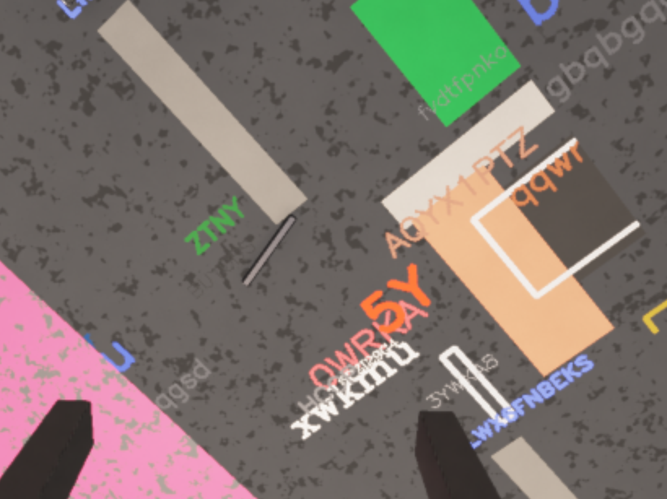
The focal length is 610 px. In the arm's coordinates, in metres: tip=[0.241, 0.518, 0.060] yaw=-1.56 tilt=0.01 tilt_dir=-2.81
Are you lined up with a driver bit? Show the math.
Driver bit: at (269, 249)
Spot straight below the gripper: (265, 266)
Offset right in the picture ≈ 0.001 m
Offset up in the picture ≈ 0.009 m
Picture right, in the arm's axes = (cos(yaw), sin(yaw)) = (cos(-1.56), sin(-1.56)) = (0.011, -1.000)
Picture up, in the arm's axes = (-sin(yaw), cos(yaw)) = (1.000, 0.011)
Move = offset right × picture right + offset up × picture up = 0.001 × (0.011, -1.000) + 0.009 × (1.000, 0.011) = (0.009, -0.001) m
Goal = tip + move = (0.241, 0.518) + (0.009, -0.001) = (0.250, 0.517) m
Length of the move = √(0.009² + (-0.001)²) = 0.009 m
Lined up (within 0.02 m)? 0.009 < 0.02, so yes
